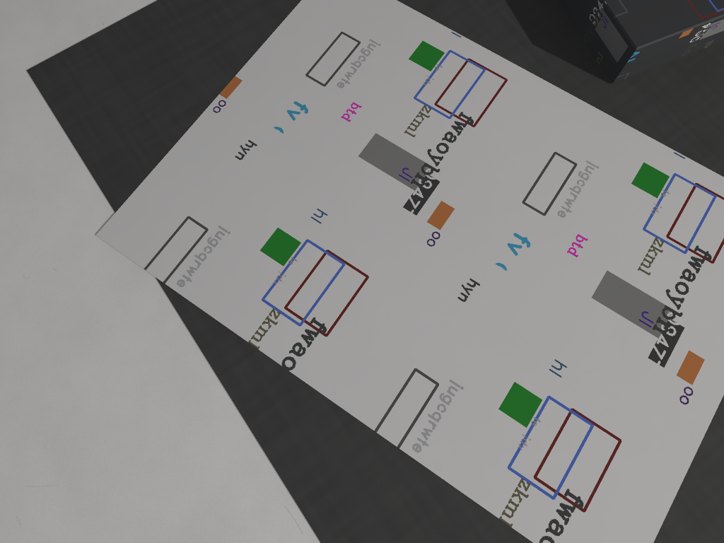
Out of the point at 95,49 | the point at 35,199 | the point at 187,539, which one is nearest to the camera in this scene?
the point at 187,539

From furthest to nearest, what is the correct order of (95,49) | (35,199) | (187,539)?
1. (95,49)
2. (35,199)
3. (187,539)

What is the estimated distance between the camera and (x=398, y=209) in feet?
0.94

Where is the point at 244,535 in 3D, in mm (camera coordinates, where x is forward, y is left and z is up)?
(241, 51, -115)

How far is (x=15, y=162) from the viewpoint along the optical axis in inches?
11.60

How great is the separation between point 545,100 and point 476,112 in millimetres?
39

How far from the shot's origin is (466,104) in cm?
30.3

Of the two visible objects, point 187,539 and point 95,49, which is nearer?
point 187,539

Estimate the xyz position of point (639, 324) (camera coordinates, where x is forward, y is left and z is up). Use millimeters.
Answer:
(267, -134, -26)

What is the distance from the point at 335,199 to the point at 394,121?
0.06 meters

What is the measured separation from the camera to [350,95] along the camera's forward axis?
0.30 meters

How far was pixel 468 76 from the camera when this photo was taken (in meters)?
0.31

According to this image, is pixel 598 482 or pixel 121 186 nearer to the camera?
pixel 598 482

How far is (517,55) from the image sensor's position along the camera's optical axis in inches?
12.32

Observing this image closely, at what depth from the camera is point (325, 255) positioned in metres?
0.28

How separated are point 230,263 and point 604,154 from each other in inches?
8.05

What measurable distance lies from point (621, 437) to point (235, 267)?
0.20 metres

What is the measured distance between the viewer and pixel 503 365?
261 mm

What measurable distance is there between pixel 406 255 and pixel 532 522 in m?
0.13

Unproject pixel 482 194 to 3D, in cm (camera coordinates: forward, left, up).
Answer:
(28.7, -6.3, 4.0)

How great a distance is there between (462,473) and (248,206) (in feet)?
0.55

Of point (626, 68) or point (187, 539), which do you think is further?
point (626, 68)

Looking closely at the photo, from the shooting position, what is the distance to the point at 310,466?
24.8cm
